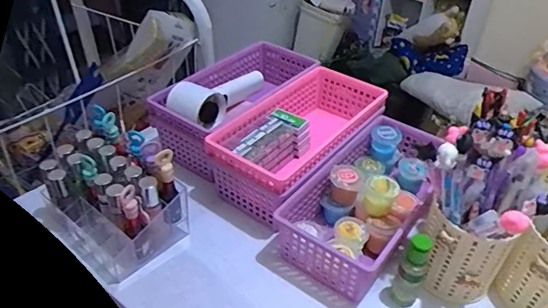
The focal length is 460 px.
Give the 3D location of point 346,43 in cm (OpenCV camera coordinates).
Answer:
(37.2, -56.6, 232.4)

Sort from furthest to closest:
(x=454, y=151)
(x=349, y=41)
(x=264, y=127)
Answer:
(x=349, y=41)
(x=264, y=127)
(x=454, y=151)

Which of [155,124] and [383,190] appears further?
[155,124]

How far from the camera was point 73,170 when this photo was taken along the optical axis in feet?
1.603

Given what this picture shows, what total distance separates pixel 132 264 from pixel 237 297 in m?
0.117

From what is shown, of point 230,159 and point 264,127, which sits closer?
point 230,159

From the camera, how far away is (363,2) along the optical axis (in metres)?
2.365

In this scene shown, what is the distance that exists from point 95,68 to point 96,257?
1.076ft

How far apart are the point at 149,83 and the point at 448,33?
170.1 cm

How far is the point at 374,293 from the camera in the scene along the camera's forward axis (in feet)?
1.565

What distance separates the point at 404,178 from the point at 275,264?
8.08 inches

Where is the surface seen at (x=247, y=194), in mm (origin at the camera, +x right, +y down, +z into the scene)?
(-31, 47, 527)

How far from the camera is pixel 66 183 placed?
1.586 feet

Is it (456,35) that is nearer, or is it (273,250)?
(273,250)

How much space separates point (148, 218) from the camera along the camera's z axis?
18.08 inches

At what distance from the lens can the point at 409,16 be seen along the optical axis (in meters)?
2.363

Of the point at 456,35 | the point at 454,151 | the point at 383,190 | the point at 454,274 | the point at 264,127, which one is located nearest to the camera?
the point at 454,151

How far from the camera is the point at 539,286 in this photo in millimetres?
433

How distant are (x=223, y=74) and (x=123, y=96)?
185 millimetres

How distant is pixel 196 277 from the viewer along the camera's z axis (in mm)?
481

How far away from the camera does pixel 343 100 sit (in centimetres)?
66.8

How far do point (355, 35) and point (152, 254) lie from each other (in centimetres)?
213.7

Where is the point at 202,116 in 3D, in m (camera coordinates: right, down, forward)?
(-0.090, -0.048, 0.578)
